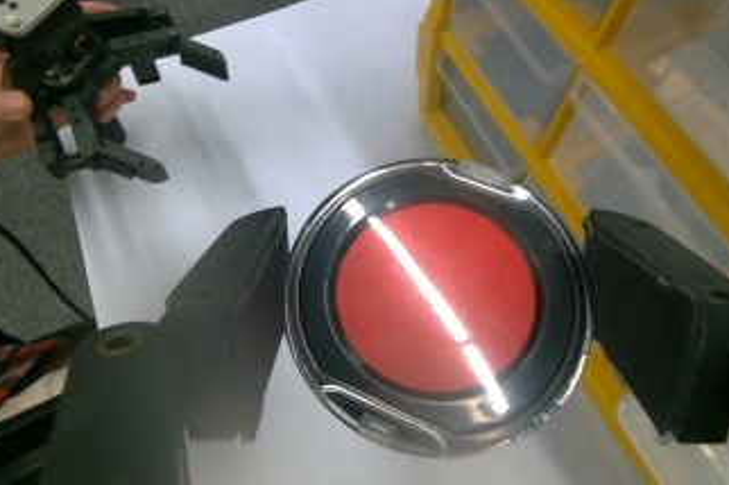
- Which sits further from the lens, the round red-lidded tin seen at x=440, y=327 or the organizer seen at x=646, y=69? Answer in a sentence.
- Measured from the camera, the farther of the organizer seen at x=646, y=69 and the round red-lidded tin seen at x=440, y=327 is the organizer.
